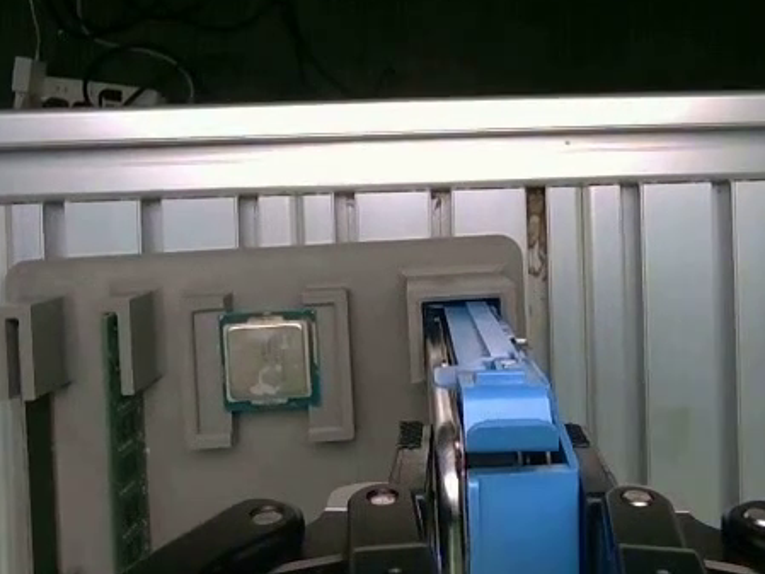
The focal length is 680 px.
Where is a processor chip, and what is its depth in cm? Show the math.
Location: (270, 367)
Edges: (267, 313), (271, 407)
Span in the image = √((271 − 267)² + (407 − 313)²) = 94 px
Actual span ≈ 3.6 cm
Depth = focal length × actual span / span in the image = 680 × 3.6 / 94 = 26.0 cm
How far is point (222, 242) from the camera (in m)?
0.276
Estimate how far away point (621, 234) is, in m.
0.285
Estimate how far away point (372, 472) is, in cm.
27.0
